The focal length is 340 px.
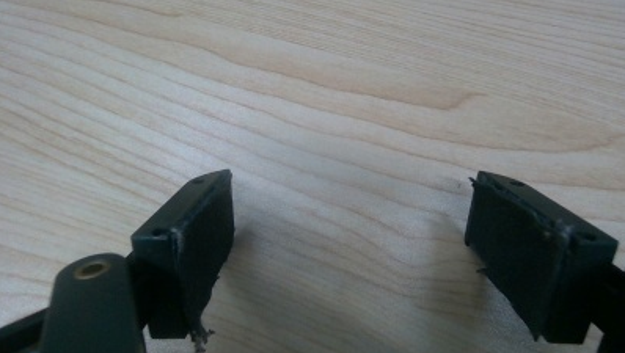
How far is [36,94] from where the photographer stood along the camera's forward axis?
0.136 metres

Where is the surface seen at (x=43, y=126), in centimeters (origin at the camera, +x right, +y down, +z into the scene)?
(-10.1, -1.9, 12.8)

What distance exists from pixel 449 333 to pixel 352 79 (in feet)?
0.316

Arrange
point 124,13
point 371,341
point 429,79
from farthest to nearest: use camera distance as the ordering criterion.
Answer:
point 124,13
point 429,79
point 371,341

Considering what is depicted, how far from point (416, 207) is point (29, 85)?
158mm

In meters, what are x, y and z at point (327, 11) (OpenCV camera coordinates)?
(0.007, -0.076, 0.158)

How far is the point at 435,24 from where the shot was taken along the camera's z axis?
153mm

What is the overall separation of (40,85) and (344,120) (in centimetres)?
12.3

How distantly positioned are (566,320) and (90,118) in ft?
0.512

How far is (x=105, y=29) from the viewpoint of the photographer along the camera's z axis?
154 millimetres

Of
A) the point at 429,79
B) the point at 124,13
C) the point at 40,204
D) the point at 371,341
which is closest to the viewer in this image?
the point at 371,341

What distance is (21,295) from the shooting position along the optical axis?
0.099m

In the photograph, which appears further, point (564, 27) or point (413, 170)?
point (564, 27)

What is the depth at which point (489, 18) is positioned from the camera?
0.507 feet

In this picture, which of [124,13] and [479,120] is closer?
[479,120]

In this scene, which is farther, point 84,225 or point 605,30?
point 605,30

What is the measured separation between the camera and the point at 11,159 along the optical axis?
0.398ft

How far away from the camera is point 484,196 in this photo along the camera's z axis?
0.083m

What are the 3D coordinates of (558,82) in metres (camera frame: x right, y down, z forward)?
(0.099, -0.038, 0.136)

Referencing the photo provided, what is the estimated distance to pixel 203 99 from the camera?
0.438ft

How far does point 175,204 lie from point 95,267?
0.018 metres

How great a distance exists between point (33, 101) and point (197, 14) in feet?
0.248

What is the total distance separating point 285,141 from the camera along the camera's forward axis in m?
0.123
